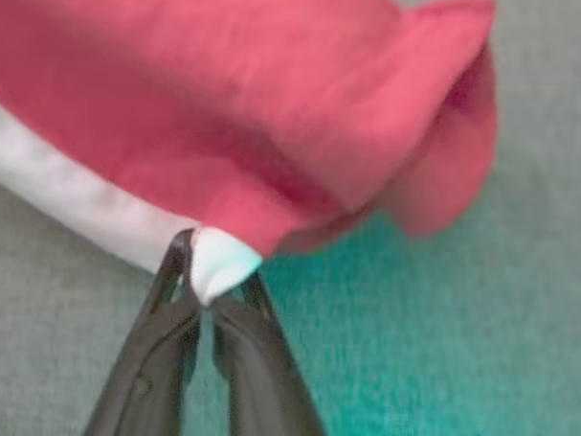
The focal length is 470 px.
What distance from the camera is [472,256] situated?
0.395 ft

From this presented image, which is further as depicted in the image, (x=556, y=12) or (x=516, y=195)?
(x=556, y=12)

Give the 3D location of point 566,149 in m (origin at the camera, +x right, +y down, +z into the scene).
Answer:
(0.071, -0.018, 0.137)

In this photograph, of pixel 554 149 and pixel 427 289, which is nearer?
pixel 427 289

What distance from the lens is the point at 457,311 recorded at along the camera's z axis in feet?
0.374

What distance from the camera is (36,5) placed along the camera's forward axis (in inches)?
3.60

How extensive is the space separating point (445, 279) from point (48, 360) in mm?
94

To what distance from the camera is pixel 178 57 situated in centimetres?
9.2

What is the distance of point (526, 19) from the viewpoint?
0.166m

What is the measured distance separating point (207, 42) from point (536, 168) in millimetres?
92

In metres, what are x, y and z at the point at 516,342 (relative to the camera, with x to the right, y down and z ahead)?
(0.047, 0.027, 0.111)

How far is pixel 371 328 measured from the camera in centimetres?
11.1

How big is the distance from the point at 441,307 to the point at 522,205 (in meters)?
0.035

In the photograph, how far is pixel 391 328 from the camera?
0.366 ft

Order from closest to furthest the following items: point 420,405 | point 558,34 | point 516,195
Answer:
point 420,405 < point 516,195 < point 558,34

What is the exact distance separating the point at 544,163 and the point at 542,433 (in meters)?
0.067

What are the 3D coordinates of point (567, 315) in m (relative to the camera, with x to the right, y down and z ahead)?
(0.059, 0.021, 0.115)

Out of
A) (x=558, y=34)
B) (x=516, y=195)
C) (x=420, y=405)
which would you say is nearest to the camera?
(x=420, y=405)

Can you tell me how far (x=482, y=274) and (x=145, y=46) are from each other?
0.091 metres

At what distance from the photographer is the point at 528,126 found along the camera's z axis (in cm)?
14.1

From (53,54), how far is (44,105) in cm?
1.3

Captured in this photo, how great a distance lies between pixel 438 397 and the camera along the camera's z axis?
0.346 ft
